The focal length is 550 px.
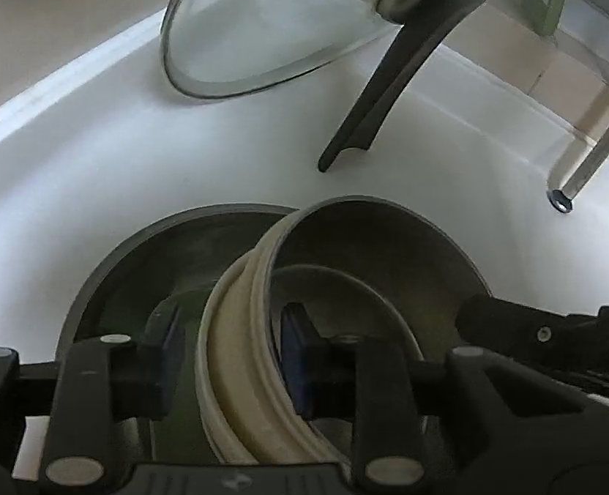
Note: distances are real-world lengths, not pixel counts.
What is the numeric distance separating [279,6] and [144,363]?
1.516 ft

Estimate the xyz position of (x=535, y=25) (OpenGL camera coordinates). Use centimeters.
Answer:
(22.6, 20.1, -45.4)

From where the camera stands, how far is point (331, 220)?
189 mm

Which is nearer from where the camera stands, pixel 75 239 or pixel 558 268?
pixel 75 239

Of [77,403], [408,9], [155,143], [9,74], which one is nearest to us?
[77,403]

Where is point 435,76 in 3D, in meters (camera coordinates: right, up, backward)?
(0.130, 0.162, -0.499)

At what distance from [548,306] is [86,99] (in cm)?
36.1

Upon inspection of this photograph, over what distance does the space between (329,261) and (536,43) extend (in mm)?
383

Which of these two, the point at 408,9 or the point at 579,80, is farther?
the point at 579,80

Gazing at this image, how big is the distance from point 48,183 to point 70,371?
23.5 centimetres

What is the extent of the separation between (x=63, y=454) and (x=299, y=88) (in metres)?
0.42

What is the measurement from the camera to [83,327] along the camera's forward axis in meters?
0.21

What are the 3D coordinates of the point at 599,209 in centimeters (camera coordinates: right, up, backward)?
(31.5, 3.1, -51.7)

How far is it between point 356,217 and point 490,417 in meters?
0.12

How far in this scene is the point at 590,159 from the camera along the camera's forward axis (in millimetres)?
456

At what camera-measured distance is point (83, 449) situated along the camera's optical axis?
0.218 ft

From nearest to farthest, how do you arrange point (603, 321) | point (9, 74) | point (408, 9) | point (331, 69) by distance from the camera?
point (603, 321) → point (9, 74) → point (408, 9) → point (331, 69)

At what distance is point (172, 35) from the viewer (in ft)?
0.84

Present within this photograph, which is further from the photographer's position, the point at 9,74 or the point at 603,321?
the point at 9,74

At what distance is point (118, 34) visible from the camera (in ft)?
1.01

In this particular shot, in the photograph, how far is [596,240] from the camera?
0.49m

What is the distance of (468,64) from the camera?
1.597 feet

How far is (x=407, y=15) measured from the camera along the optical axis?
0.31 m
